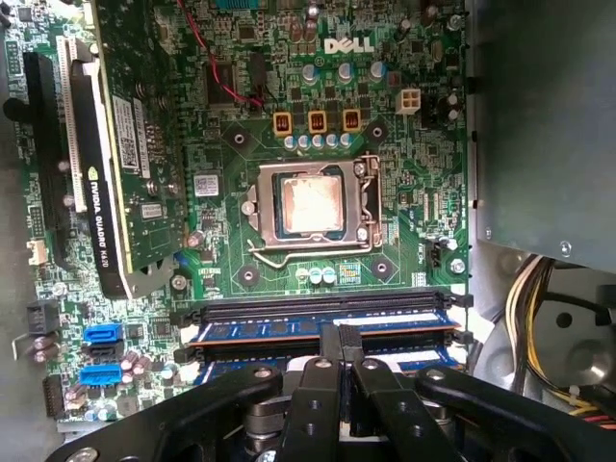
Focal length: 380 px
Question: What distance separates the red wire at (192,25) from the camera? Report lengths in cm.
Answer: 19.9cm

